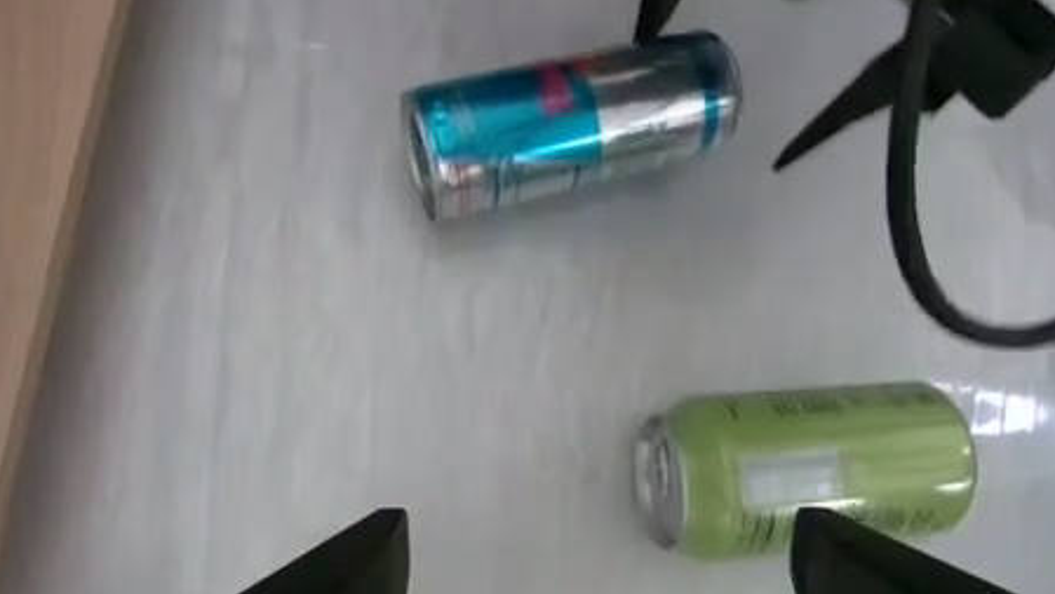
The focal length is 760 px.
### Compute the depth of the blue-and-silver canned beverage at (x=529, y=130) in camera coordinates. Report lengths in cm. No need to be exact.
The depth of the blue-and-silver canned beverage at (x=529, y=130) is 28 cm.

### Estimate the blue-and-silver canned beverage at (x=529, y=130)'s real width, not how big it looks in the image. Report lengths in cm. No need to be exact.
The true width of the blue-and-silver canned beverage at (x=529, y=130) is 5 cm.

### Longest visible extent of the blue-and-silver canned beverage at (x=529, y=130) in cm? No need to be exact.
The estimate for the length of the blue-and-silver canned beverage at (x=529, y=130) is 13 cm.

